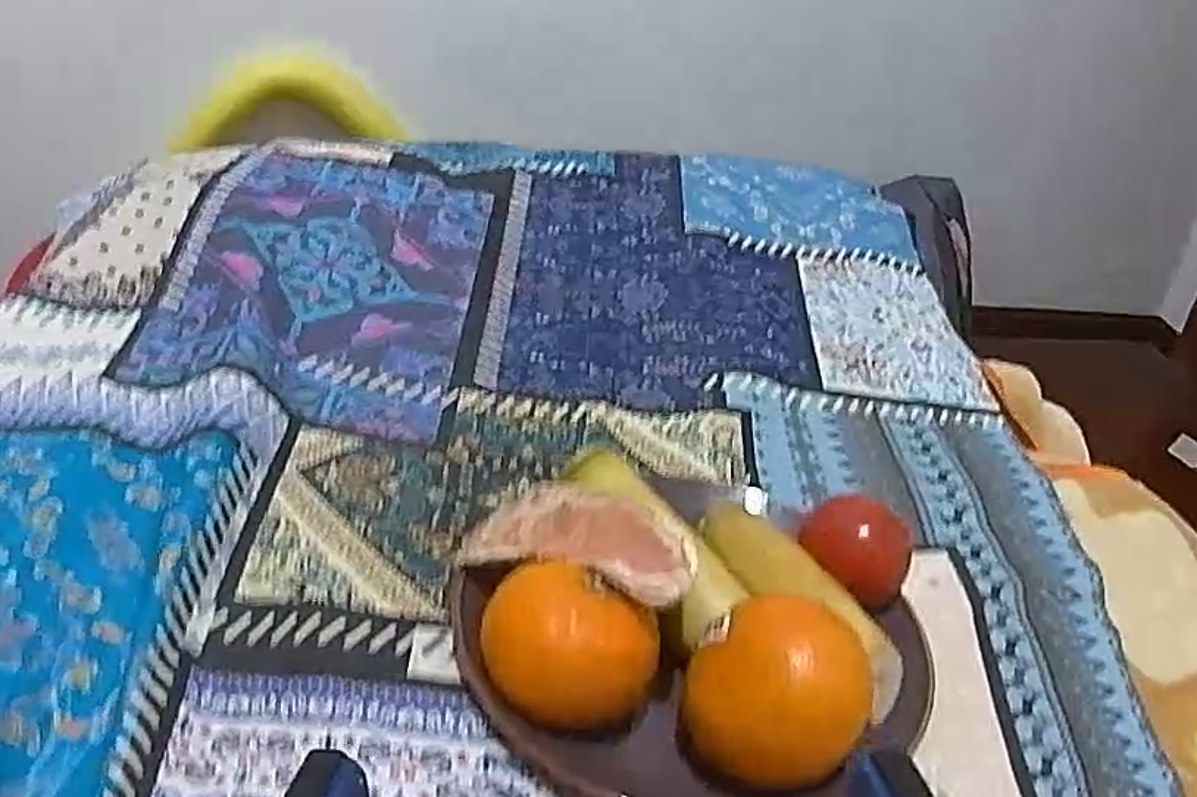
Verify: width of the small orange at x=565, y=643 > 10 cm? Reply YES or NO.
NO
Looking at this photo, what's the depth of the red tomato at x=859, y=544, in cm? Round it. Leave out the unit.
37
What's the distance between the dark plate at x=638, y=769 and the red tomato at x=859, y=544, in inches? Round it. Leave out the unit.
5
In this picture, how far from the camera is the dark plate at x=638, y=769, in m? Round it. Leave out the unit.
0.31
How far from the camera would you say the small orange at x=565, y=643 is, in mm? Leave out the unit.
296
